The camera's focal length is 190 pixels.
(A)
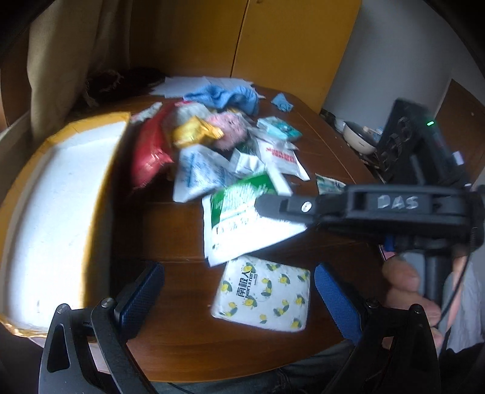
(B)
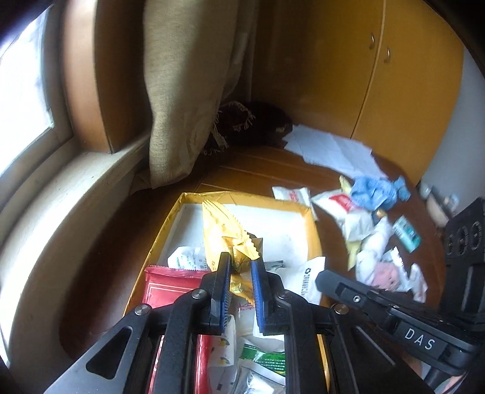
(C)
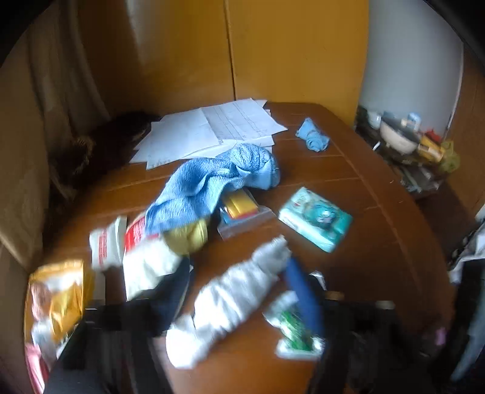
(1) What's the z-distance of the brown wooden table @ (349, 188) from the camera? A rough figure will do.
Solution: In this image, the depth of the brown wooden table @ (349, 188) is roughly 255 mm.
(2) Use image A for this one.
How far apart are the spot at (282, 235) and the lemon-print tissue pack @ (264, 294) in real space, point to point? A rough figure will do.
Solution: In the real scene, the spot at (282, 235) and the lemon-print tissue pack @ (264, 294) are separated by 48 mm, point to point.
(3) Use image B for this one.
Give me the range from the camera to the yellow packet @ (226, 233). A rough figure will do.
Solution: By my estimate, the yellow packet @ (226, 233) is 126 mm from the camera.
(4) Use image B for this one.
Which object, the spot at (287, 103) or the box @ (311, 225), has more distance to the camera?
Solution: Comparing how far the spot at (287, 103) and the box @ (311, 225) are from the camera, the farther is the spot at (287, 103).
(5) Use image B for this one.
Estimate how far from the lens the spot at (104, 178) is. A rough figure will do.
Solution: The spot at (104, 178) lies at roughly 189 mm from the camera.
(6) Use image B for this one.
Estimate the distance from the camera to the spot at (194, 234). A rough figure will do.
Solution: The range from the camera to the spot at (194, 234) is 248 mm.
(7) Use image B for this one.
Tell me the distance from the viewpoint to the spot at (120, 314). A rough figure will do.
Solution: Along the camera's viewing axis, the spot at (120, 314) is 162 mm out.
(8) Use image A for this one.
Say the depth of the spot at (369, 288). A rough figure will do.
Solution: In camera coordinates, the spot at (369, 288) has a depth of 173 mm.
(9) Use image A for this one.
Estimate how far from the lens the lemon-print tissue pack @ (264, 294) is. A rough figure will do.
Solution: Measured from the camera, the lemon-print tissue pack @ (264, 294) is 131 mm away.
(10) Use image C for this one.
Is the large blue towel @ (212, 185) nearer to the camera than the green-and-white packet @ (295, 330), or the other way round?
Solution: For the green-and-white packet @ (295, 330) versus the large blue towel @ (212, 185), closer to the camera is the green-and-white packet.
